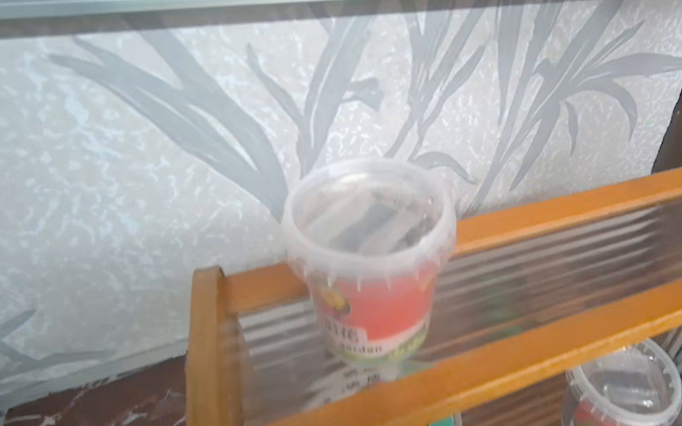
Is pixel 397,178 nearer to the camera than pixel 315,325, or the other way round?
pixel 397,178
Where along the depth axis is pixel 248,193, counting from the camera?
526 mm
For pixel 149,329 and pixel 329,219, which is farther from the camera?
pixel 149,329
Is pixel 667,263 at a shallower depth than pixel 315,68?
yes
Please estimate how far pixel 397,178 lies from pixel 667,263.
173 mm
Find the distance between pixel 315,325 and pixel 248,193.
336 mm
